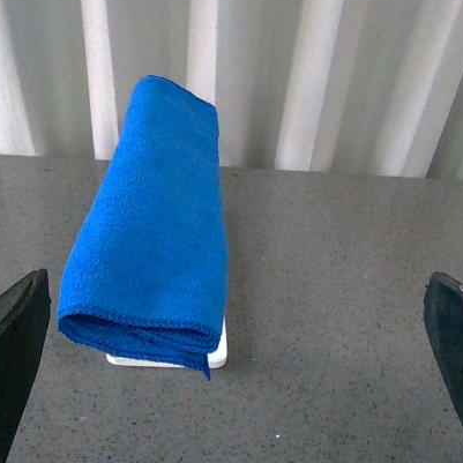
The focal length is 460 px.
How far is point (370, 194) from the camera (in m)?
0.672
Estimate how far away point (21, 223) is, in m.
0.570
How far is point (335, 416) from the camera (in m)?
0.369
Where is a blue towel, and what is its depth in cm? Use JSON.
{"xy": [143, 286], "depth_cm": 29.0}
